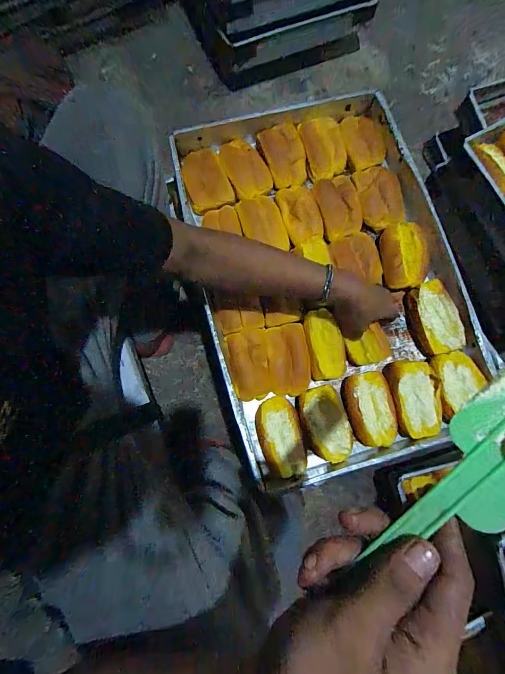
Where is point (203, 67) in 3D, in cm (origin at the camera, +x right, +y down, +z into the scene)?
(-13.7, -75.1, 88.3)

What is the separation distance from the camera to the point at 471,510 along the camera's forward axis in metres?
0.162

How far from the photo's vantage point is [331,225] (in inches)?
22.83

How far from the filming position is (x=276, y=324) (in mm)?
544

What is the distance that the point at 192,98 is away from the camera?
0.970 meters

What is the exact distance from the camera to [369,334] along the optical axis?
0.516 meters

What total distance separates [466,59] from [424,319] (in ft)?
3.001

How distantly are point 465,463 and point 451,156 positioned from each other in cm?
79.4

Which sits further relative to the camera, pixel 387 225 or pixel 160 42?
pixel 160 42

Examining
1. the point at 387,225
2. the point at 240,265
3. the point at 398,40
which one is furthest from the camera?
the point at 398,40

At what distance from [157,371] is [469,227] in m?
0.734

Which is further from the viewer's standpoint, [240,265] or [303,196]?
[303,196]

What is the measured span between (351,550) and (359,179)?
1.963 ft

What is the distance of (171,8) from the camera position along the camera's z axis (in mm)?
734

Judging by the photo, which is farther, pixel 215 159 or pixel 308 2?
pixel 308 2

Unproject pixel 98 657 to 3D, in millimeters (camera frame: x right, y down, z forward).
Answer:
(-126, 260, 260)

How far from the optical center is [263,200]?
23.18 inches

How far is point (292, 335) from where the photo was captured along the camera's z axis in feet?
1.761

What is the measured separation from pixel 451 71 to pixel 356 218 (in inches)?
29.78

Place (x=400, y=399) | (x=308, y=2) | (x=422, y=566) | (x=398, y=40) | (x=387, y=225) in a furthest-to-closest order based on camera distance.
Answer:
(x=398, y=40) > (x=308, y=2) > (x=387, y=225) > (x=400, y=399) > (x=422, y=566)

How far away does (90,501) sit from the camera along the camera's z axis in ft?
1.159

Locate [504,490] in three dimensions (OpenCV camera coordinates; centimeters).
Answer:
(12.4, 7.6, 15.7)

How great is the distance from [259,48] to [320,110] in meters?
0.436
